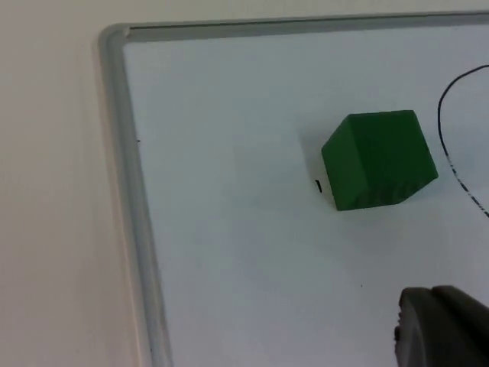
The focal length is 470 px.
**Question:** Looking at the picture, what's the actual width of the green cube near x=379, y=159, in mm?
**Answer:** 69 mm.

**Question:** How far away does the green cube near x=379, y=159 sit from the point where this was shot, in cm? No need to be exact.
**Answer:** 29 cm.

